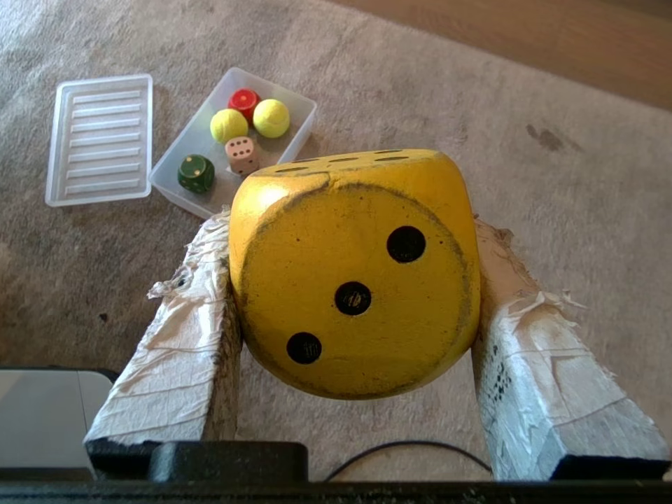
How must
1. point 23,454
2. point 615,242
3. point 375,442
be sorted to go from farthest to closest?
point 615,242 > point 375,442 > point 23,454

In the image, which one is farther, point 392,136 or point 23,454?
point 392,136

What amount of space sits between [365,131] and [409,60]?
20.4cm

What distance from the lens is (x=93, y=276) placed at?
2.472 feet

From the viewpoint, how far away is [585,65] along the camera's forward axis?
0.97 m

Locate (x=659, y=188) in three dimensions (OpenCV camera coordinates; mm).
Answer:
(603, -119, 872)

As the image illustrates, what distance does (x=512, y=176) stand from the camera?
86.2cm

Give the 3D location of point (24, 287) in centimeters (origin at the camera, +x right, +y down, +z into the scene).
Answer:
(-53.6, 6.1, 74.2)

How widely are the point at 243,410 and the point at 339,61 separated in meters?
0.70

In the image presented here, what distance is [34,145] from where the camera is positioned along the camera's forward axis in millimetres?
839

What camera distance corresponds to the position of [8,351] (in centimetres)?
70.5

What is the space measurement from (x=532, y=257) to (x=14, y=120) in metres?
1.02

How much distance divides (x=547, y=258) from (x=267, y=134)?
54.8cm

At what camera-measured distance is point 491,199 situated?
0.84 metres

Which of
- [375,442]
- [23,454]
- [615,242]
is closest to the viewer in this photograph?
[23,454]

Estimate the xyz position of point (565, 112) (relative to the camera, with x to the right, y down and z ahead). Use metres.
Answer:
(0.455, -0.278, 0.922)

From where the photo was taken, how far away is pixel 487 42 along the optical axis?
98.1 cm

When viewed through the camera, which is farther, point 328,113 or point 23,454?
point 328,113

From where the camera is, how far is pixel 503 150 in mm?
881

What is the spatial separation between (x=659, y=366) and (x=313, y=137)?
0.71 m

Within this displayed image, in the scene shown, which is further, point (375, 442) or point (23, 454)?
point (375, 442)

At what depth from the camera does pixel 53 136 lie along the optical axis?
0.84 meters

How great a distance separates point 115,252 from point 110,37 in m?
0.50
